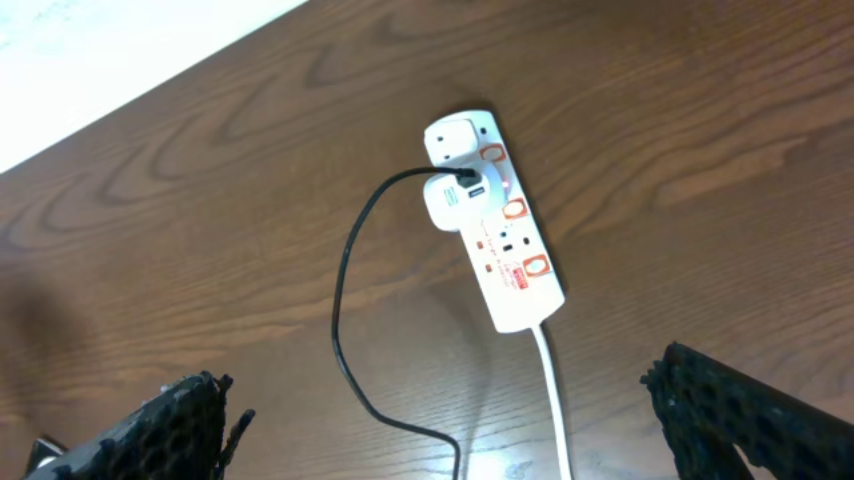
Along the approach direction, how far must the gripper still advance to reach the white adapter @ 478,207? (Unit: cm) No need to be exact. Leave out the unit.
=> 27
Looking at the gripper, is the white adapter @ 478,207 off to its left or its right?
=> right
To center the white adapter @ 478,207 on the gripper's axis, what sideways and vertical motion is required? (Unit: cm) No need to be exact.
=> 4 right, then 6 down
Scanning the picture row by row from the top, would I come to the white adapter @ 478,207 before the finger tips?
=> yes
